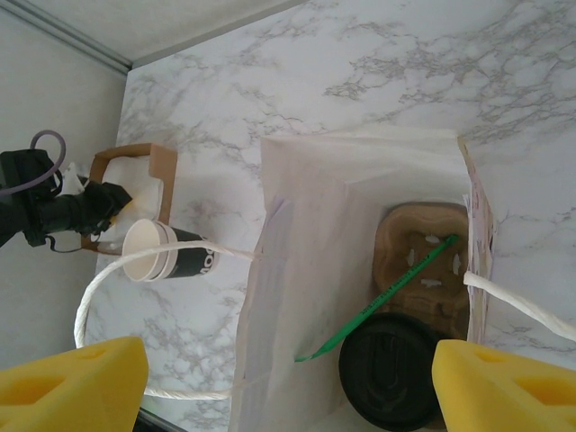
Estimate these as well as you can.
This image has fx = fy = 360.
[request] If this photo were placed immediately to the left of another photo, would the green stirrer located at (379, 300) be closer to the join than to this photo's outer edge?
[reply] yes
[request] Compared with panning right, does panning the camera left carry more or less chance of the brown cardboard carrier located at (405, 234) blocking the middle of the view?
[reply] less
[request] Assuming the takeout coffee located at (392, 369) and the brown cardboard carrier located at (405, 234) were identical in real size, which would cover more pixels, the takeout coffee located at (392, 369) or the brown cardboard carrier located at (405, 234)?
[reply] the takeout coffee
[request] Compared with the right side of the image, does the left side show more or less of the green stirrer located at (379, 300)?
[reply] less
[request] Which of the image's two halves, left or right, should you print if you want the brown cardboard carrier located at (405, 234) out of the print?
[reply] left
